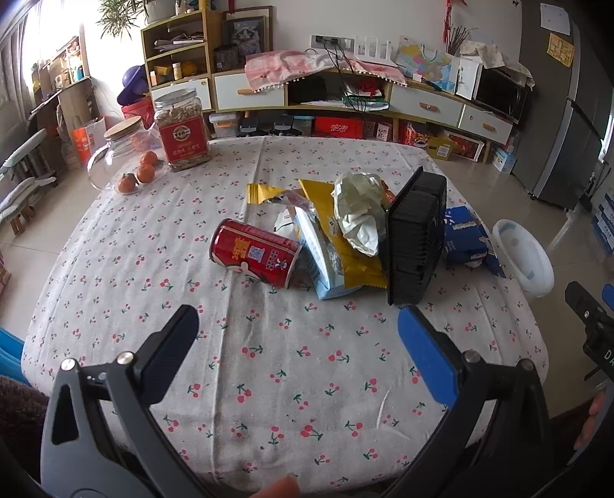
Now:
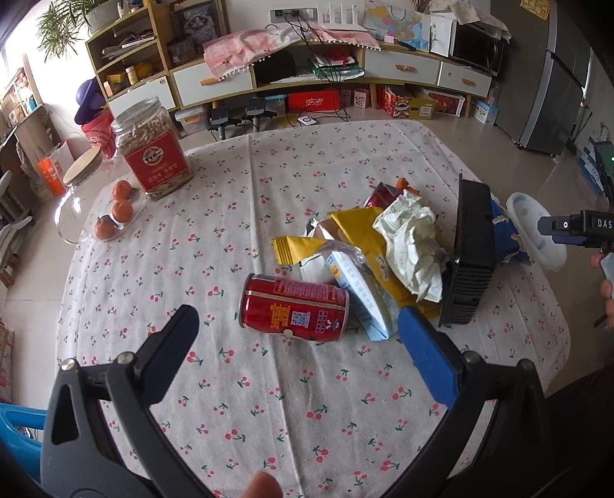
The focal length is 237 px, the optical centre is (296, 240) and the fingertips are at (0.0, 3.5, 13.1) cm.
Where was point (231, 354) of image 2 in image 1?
[196, 285]
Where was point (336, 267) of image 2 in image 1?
[298, 227]
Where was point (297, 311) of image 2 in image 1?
[254, 246]
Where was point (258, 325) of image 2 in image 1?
[222, 256]
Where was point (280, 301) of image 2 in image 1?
[243, 236]
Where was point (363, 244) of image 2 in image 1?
[319, 204]
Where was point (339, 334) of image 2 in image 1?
[286, 276]
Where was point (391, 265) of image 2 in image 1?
[339, 222]
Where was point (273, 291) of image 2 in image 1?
[240, 229]
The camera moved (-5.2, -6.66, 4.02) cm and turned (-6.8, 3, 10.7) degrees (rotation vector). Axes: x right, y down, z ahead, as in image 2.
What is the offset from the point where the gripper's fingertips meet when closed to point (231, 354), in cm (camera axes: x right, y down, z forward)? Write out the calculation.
In image 1: (196, 285)
Lens distortion: too large to triangulate
Depth by eye ~ 20.1 cm
Right of the camera ~ -6.3 cm
Down from the camera ~ 10.9 cm
Offset = (right, down, depth) - fingertips = (-6.3, 10.9, 20.1) - (0.0, 3.5, 13.1) = (-6.3, 7.4, 7.0) cm
Would the fingertips close on that exact spot? no
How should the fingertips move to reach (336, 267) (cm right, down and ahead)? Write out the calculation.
In image 1: (298, 227)
Lens distortion: small
Corrected for the turn = (298, 227) rotated by (6.8, -3, -10.7) degrees = (280, 200)
Parallax in y = 200 - 267 = -67 px
Pixels from centre = 200 - 240 = -40 px
Depth = (focal length * move down - pixels from centre * move ahead) / parallax = (237 * (-6.66) - (-40) * 4.02) / (-67) = (-1578.42 - (-160.8)) / (-67) = -1417.62 / (-67) = 21.2 cm
Right of the camera = (x - centre x) * depth / focal length = (336 - 296) * 21.2 / 237 = 3.6 cm
Down from the camera = (y - centre y) * depth / focal length = (267 - 240) * 21.2 / 237 = 2.4 cm
Offset = (right, down, depth) - fingertips = (3.6, 2.4, 21.2) - (0.0, 3.5, 13.1) = (3.6, -1.1, 8.1) cm
Would the fingertips close on that exact spot? no
